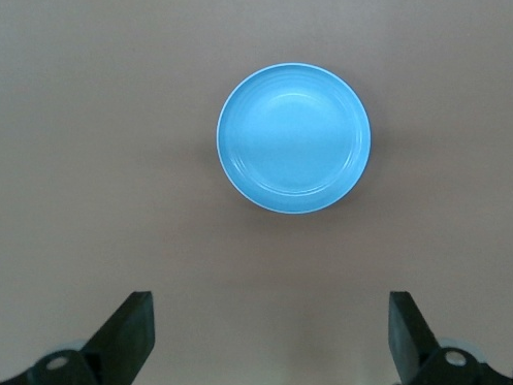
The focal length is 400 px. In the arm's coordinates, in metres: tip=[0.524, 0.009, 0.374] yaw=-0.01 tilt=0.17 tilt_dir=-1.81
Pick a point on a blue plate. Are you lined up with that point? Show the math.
Blue plate: pixel (292, 131)
Where the gripper would land: (300, 123)
Gap right in the picture ≈ -0.011 m
Gap up in the picture ≈ -0.010 m
Picture right, in the arm's axes = (cos(yaw), sin(yaw)) = (cos(-0.01), sin(-0.01)) = (1.000, -0.010)
Picture up, in the arm's axes = (-sin(yaw), cos(yaw)) = (0.010, 1.000)
Move = gap right × picture right + gap up × picture up = -0.011 × (1.000, -0.010) + (-0.010) × (0.010, 1.000) = (-0.011, -0.010) m
New position = tip + move = (0.524, 0.009) + (-0.011, -0.010) = (0.513, -0.001) m
Distance to move = √((-0.011)² + (-0.010)²) = 0.015 m
Lined up (within 0.02 m)? 0.015 < 0.02, so yes
